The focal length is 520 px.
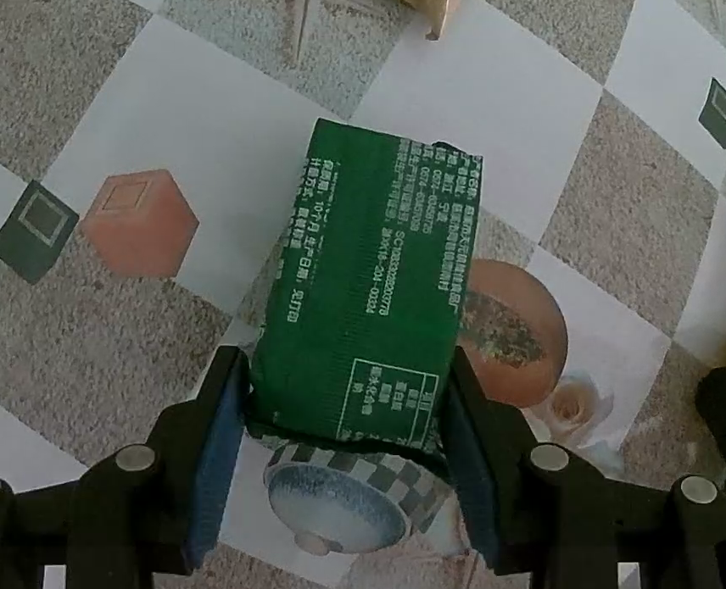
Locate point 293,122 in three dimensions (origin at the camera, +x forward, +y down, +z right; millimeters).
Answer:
(139, -48, -19)

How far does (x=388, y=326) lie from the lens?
114mm

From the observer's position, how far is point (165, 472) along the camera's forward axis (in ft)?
0.262

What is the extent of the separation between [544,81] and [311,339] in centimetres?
11.2

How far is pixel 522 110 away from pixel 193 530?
14.5 cm

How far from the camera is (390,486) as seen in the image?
14.9 cm

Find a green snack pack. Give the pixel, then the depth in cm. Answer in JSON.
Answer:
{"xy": [372, 290], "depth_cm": 11.5}

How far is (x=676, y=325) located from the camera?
0.166m

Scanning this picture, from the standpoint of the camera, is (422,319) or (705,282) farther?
(705,282)

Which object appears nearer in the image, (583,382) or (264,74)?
(264,74)

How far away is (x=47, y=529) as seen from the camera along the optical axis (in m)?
0.067

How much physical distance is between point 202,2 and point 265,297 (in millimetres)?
90

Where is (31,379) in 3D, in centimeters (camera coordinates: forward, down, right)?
(12.8, 2.8, -9.5)

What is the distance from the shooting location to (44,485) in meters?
0.130

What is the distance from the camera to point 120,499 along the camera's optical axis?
0.232ft

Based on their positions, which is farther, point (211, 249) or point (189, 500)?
point (211, 249)

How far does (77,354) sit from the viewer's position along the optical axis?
13.1 centimetres

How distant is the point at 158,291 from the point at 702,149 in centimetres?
19.8
